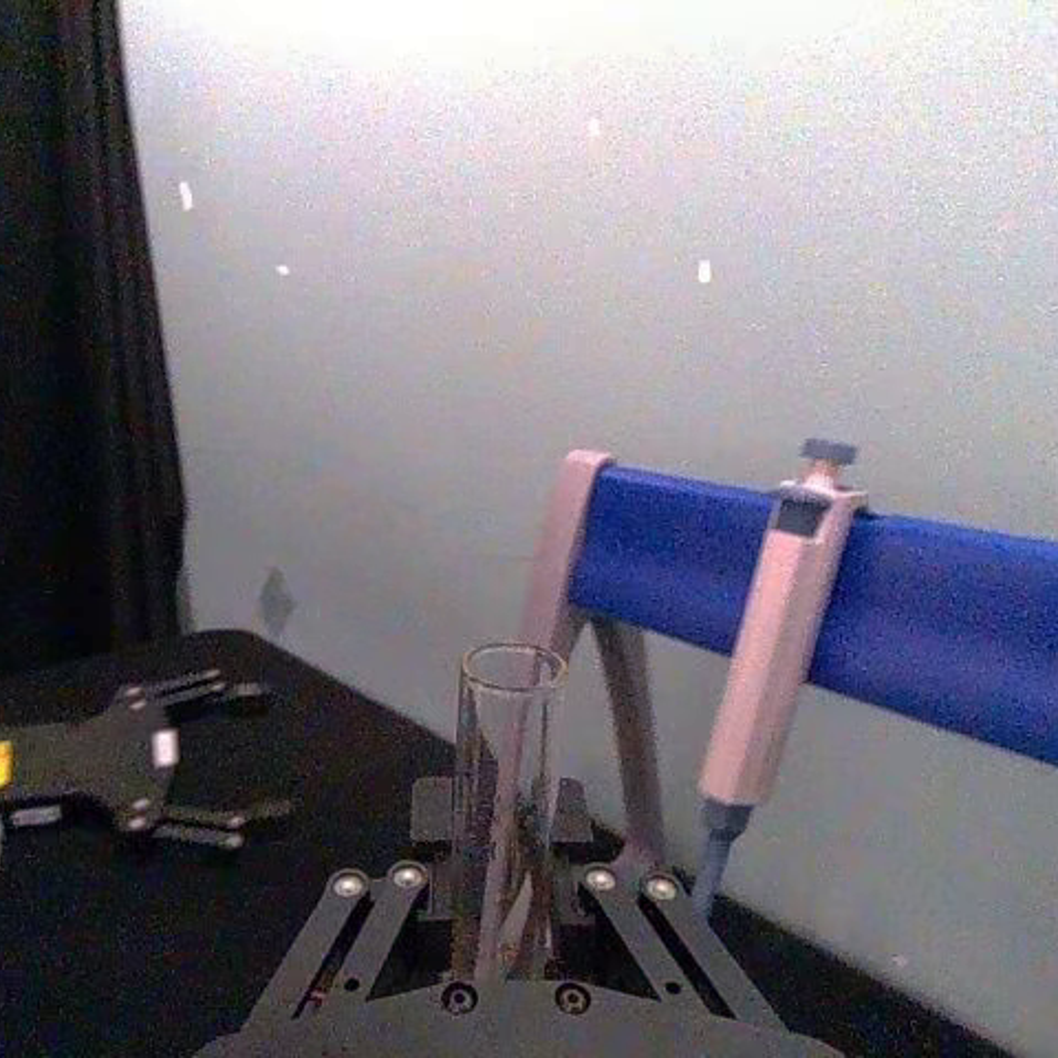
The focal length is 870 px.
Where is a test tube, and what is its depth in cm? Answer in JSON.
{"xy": [490, 858], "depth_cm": 13.7}
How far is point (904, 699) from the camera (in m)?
0.300
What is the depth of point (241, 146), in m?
0.793
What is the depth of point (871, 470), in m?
0.421
